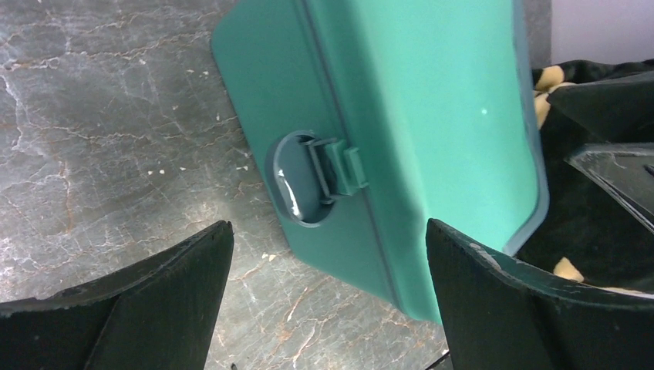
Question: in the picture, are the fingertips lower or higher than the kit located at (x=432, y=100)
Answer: lower

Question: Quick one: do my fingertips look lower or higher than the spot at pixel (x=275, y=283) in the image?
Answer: higher

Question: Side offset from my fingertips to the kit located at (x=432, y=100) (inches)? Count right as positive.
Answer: 1.9

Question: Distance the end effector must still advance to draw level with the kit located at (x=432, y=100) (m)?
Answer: 0.048

